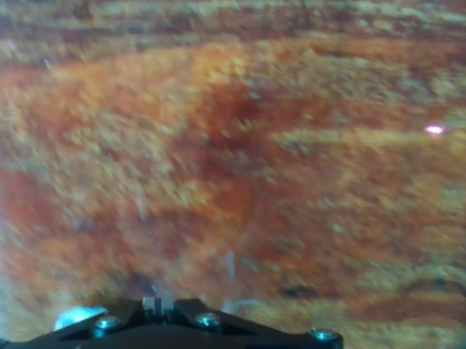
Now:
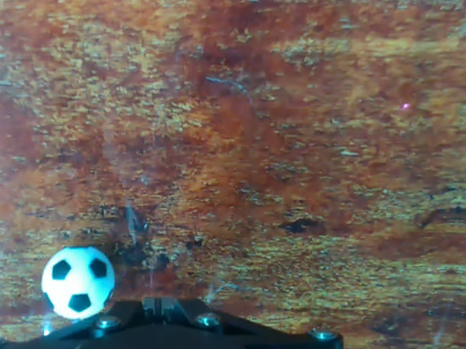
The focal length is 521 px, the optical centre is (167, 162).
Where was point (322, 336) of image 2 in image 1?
on the gripper
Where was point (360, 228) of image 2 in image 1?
[349, 294]
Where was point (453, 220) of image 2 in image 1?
[434, 289]
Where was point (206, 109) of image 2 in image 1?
[210, 188]
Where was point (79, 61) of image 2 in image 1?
[96, 146]
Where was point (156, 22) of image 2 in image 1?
[166, 114]
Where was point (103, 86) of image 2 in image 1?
[117, 167]
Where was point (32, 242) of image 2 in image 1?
[52, 300]
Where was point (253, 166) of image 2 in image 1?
[252, 239]
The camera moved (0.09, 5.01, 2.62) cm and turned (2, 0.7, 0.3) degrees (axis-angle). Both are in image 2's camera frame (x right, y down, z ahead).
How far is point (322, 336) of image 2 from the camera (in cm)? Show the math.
Same point in image 1: it moves with the camera, so can't triangulate
Estimated depth ≈ 11.9 cm
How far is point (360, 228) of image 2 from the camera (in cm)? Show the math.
Same point in image 1: (349, 294)
Lens distortion: small
Without the rotation = (349, 294) rotated by (-2, -0.7, -0.3) degrees = (344, 312)
Disparity in y = 312 - 228 = 84 px
Pixels from centre = 312 - 162 = 150 px
Depth = (focal length · move down - pixels from centre · move ahead) / disparity = (521 · 5.01 - 150 · 2.62) / 84 = (2610.21 - 393) / 84 = 2217.21 / 84 = 26.4 cm
